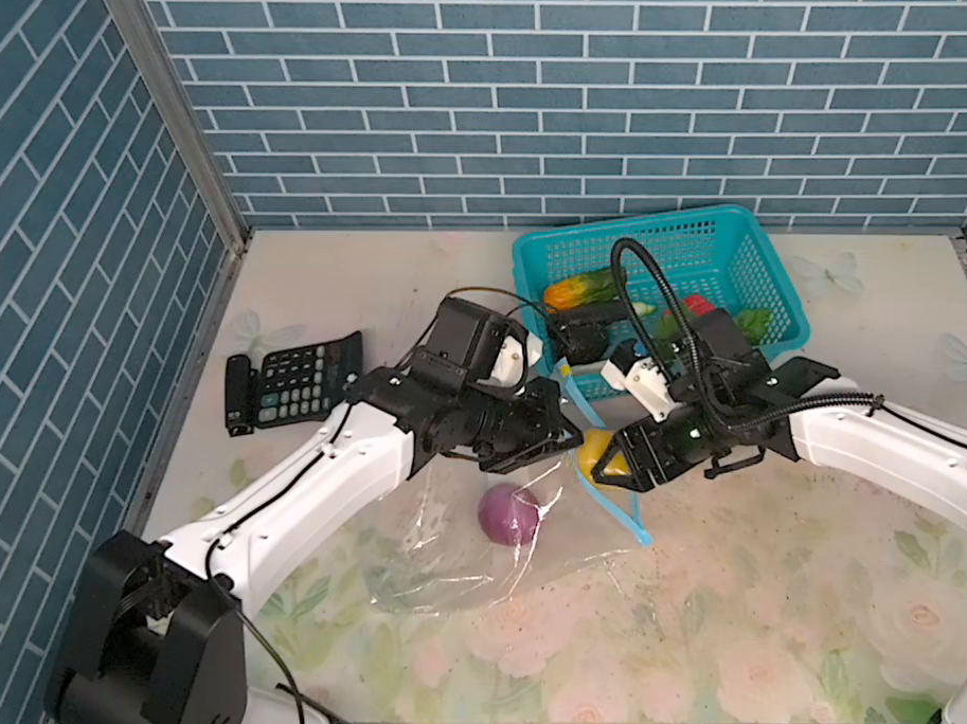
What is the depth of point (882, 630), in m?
0.852
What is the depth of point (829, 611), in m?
0.864
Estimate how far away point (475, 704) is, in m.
0.803
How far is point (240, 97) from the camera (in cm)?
107.8
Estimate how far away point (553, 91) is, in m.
1.069
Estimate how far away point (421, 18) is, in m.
0.986
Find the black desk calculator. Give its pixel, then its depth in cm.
(282, 370), 104.8 cm
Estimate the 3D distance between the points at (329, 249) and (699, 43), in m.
0.642
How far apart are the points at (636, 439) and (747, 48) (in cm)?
55.8
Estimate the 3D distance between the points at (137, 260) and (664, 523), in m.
0.741
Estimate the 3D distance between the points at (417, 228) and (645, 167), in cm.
38.1
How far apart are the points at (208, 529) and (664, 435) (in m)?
0.435
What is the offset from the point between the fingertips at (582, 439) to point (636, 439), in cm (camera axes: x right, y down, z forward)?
5.3, -0.9, -5.2
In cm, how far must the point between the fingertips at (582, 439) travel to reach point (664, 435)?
9.5
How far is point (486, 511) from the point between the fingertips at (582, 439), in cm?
14.8
